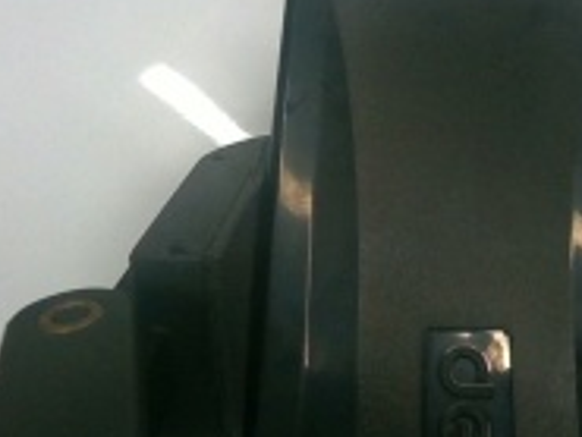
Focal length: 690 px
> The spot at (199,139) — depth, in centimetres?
11.9 centimetres
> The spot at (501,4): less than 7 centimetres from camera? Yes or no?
No
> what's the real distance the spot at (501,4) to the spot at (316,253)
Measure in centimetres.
4.3 centimetres
